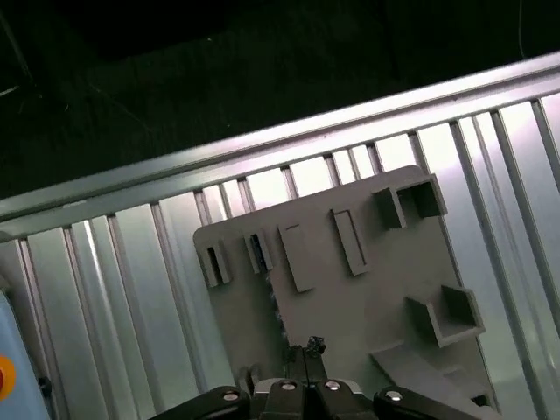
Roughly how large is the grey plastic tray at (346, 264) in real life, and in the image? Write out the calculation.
Physical size ≈ 20.7 cm
Edges: (227, 351), (459, 282)
Apparent size = √((459 − 227)² + (351 − 282)²) = 242 px
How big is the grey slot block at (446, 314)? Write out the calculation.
Physical size ≈ 5.0 cm
Edges: (416, 325), (476, 304)
Apparent size = √((476 − 416)² + (325 − 304)²) = 64 px
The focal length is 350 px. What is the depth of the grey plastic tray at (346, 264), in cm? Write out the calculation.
Depth = focal length × physical size / apparent size = 350 × 20.7 / 242 = 29.9 cm
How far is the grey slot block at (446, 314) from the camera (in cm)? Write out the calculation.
Depth = focal length × physical size / apparent size = 350 × 5.0 / 64 = 27.3 cm
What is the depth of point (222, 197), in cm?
30.6
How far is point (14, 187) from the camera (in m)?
1.103
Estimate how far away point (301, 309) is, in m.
0.294
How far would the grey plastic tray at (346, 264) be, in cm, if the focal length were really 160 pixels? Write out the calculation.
Depth = focal length × physical size / apparent size = 160 × 20.7 / 242 = 13.7 cm
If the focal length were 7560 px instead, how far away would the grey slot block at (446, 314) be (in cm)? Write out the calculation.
Depth = focal length × physical size / apparent size = 7560 × 5.0 / 64 = 590.6 cm
